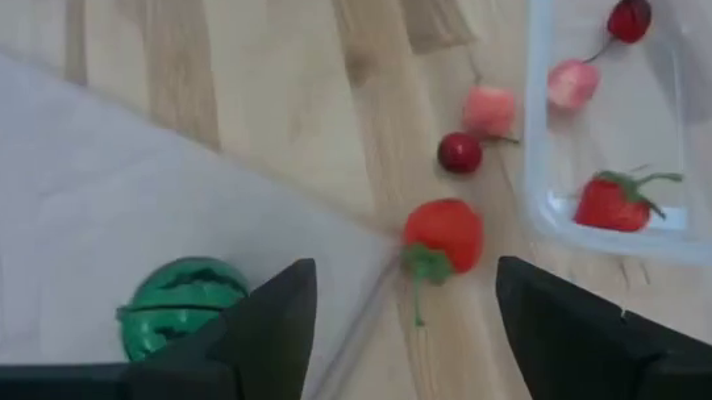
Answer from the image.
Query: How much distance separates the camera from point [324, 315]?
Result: 22.3 centimeters
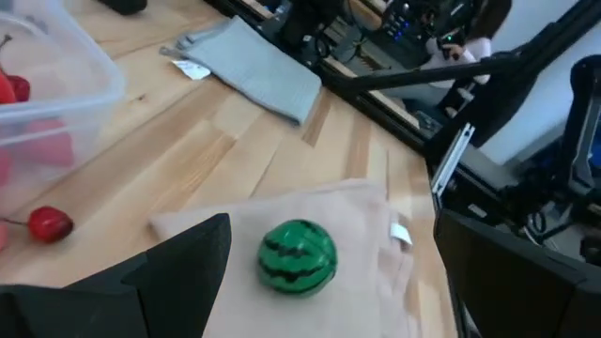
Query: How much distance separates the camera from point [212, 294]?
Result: 9.1 centimeters
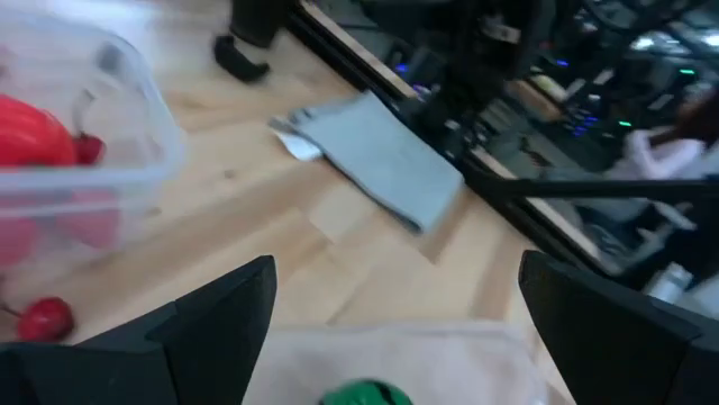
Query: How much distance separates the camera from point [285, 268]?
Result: 27.4 centimeters
